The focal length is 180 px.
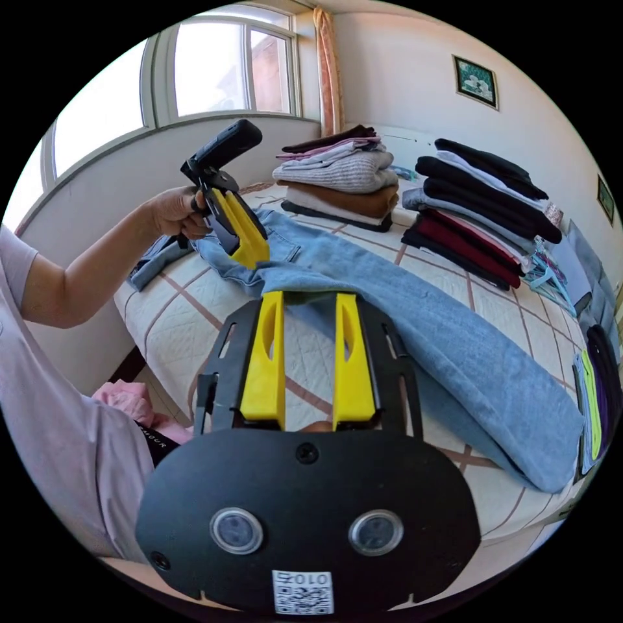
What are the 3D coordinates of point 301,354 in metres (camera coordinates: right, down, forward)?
(-0.016, 0.051, 0.255)

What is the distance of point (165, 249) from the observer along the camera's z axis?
0.394 m

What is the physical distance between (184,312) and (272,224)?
31.2 centimetres

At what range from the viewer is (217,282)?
1.191 ft

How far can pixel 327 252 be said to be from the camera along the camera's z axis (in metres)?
0.380

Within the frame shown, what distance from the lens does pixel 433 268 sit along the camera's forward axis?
1.294 ft

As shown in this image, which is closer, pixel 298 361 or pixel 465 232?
pixel 298 361

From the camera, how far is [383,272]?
1.129 ft

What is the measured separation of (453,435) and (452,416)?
0.028 meters

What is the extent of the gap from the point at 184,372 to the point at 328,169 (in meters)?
0.610

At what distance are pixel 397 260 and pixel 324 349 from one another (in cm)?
30.8

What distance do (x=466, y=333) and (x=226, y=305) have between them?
1.428ft

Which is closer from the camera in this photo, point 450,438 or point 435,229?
point 450,438

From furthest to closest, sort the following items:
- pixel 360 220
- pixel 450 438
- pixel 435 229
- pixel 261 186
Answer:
pixel 261 186
pixel 360 220
pixel 435 229
pixel 450 438

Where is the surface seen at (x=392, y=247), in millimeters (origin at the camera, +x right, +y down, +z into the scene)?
(220, -194, 450)

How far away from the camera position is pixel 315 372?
24.0 centimetres

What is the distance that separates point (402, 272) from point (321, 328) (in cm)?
20.6

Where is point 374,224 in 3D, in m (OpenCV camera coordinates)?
(0.188, -0.284, 0.491)

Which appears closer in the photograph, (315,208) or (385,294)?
(385,294)

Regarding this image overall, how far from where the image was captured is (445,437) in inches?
6.69

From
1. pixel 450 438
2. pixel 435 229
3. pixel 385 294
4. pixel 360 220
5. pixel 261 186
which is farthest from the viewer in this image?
pixel 261 186

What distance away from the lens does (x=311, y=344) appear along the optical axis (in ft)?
0.868

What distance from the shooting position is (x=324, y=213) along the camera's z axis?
1.803 feet
